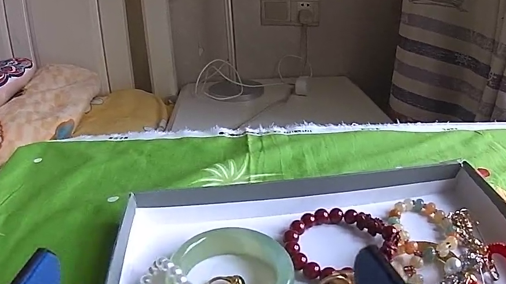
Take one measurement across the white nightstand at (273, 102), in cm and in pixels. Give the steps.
Actual size ~ 51.9 cm
Opposite edges: (174, 107), (370, 99)
Size in pixels = sqrt((370 - 174)**2 + (107 - 99)**2) = 196 px
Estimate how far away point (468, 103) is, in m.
0.652
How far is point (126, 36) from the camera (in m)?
0.985
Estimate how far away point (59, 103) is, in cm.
83.5
